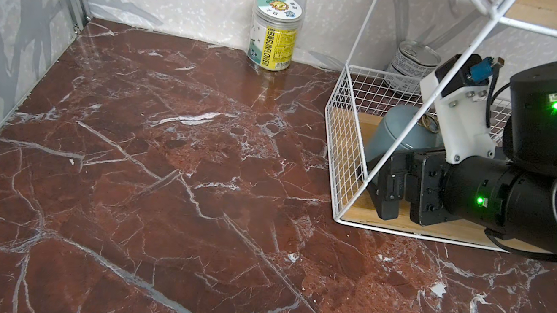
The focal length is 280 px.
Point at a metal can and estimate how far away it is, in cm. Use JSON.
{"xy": [415, 60], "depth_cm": 48.8}
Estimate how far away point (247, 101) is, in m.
0.451
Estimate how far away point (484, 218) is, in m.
0.239
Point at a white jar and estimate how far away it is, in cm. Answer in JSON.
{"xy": [277, 11], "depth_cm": 44.9}
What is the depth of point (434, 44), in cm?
52.9
